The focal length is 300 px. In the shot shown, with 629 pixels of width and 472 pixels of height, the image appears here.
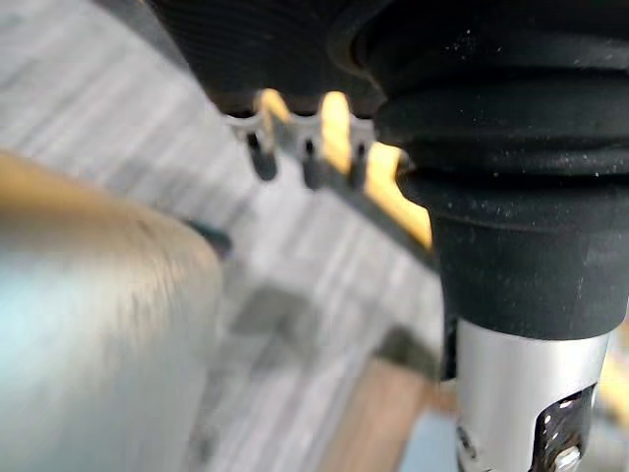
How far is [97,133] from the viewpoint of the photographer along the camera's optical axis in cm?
45.9

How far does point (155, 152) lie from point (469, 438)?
0.560 m

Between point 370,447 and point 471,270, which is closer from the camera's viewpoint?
point 471,270

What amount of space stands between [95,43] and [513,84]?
0.646m

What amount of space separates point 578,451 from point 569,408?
0.015m

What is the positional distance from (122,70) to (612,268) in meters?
0.642

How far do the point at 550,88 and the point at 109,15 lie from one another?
679mm

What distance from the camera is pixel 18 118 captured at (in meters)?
0.415

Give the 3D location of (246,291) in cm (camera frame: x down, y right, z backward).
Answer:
(8.3, -14.2, -54.6)

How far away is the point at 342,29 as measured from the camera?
0.061m

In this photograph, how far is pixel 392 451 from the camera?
45.6 centimetres

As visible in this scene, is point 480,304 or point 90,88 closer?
point 480,304

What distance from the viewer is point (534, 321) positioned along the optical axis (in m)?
0.058

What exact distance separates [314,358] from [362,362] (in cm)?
12.2

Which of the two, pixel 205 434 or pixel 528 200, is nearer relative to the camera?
pixel 528 200

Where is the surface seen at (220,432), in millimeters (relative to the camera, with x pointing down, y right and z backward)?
(313, -174, -505)

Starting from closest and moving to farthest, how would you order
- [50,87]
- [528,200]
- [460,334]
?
[528,200], [460,334], [50,87]

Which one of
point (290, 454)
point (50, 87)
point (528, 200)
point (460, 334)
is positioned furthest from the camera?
point (290, 454)

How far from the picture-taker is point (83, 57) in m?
0.459

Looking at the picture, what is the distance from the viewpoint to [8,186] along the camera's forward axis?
0.095 meters

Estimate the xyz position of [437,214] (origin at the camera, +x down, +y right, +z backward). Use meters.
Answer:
(-0.007, 0.026, -0.067)

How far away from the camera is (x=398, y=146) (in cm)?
7.1

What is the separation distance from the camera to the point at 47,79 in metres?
0.435
